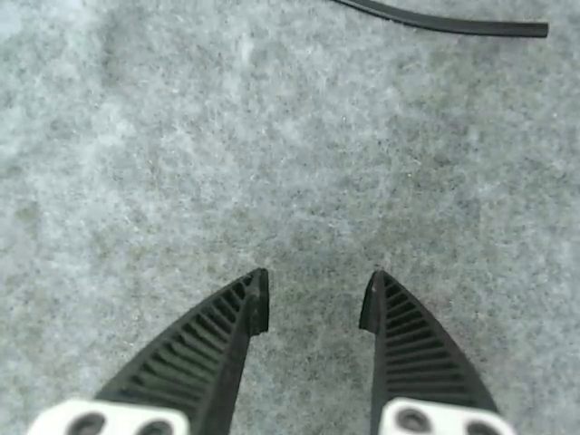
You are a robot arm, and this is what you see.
Is the gap between the camera and the spot at (493, 198) smaller than 0.3 m?
yes
Quick sanity check: the spot at (543, 107) more than 0.07 m out from the camera?
yes
If you measured straight from the spot at (267, 288) to the spot at (179, 122) with a ruler, what would you get? Tell me briefly.
It comes to 0.065 m.
How far do you reckon the spot at (543, 107) is from the spot at (549, 396)? Tell me briefly.
~0.095 m
Find the real distance, not the image one, between the spot at (508, 404) and the spot at (493, 198). Tell me briefly.
Approximately 0.067 m.
Give the depth of the spot at (267, 288) relative to the camera. Tell me briefly.
I'd estimate 0.121 m.
Give me the range from the camera to the spot at (508, 404). Tell me briefly.
The camera is 0.132 m from the spot at (508, 404).
What's the camera's distance to the spot at (549, 396)? Tell me briefly.
It's 0.132 m away.
